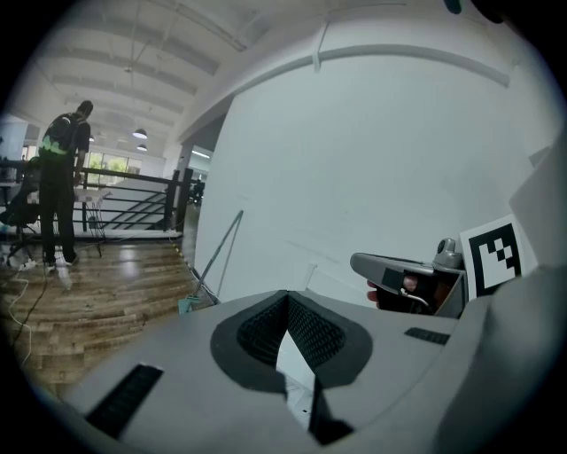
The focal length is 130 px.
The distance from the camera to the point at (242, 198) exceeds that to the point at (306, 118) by 250 mm.
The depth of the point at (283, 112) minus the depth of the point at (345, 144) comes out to 188 mm.
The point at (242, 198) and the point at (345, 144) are 665 mm apart.
